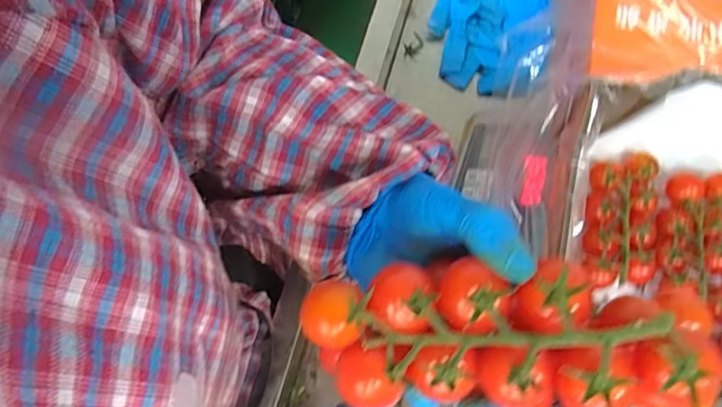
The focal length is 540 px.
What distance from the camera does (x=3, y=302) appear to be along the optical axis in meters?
0.147

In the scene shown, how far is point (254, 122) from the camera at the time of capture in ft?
0.935

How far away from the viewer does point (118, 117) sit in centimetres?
18.9

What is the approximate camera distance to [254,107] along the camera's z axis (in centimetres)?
28.3

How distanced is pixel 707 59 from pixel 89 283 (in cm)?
35.9

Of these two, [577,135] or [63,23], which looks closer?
[63,23]

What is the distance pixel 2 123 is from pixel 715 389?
0.388 metres

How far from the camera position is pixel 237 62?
30.8 cm

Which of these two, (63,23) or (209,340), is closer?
(63,23)

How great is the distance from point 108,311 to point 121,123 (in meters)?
0.063

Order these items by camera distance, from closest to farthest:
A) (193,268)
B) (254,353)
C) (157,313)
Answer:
(157,313) → (193,268) → (254,353)

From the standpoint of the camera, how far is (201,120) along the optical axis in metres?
0.291

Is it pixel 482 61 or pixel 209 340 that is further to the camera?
pixel 482 61

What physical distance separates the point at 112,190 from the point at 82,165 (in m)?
0.013

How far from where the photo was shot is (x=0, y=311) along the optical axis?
0.476 ft

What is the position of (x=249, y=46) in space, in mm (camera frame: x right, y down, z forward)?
(-62, -88, 315)

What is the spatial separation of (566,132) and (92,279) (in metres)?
0.297

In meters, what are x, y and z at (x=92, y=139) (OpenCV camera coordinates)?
(-0.088, -0.021, 0.186)

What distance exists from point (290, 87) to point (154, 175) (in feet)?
0.313

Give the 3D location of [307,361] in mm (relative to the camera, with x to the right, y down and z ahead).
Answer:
(-47, 141, 486)

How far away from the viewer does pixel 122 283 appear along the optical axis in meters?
0.177

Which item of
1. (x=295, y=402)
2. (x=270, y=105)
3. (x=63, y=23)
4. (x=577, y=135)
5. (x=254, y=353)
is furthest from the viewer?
(x=295, y=402)

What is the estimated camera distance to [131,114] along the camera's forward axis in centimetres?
19.2
